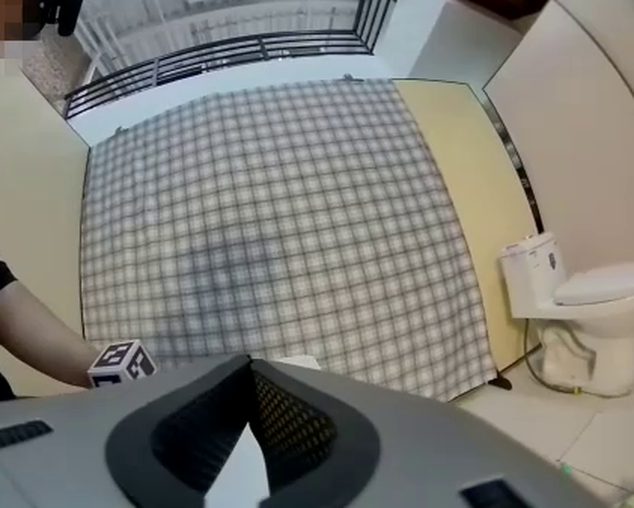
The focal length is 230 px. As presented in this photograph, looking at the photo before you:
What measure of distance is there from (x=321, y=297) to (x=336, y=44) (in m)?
3.388

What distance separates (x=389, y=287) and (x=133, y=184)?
4.196 feet

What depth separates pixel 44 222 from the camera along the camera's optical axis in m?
0.544

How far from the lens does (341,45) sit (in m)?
2.470

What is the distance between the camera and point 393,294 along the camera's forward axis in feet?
3.106

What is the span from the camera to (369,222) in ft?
3.238

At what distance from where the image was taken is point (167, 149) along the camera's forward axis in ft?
2.911

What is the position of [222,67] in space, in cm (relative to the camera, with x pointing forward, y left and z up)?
(204.2, 98.9, 222.7)

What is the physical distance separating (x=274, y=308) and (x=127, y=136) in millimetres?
1257

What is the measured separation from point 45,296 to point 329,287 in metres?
1.220

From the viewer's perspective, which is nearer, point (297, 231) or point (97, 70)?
point (297, 231)

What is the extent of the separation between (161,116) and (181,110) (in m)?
0.125

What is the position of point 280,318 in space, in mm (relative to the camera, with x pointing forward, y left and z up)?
(828, 129, -243)

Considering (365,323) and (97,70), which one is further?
(97,70)

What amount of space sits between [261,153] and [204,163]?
267mm

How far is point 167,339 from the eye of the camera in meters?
0.749

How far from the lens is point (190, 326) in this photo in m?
0.768

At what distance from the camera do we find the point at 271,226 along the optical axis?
889mm

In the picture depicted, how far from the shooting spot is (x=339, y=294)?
89.6 cm

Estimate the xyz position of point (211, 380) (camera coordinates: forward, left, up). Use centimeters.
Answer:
(7.5, 3.8, -5.0)

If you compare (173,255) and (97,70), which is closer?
(173,255)
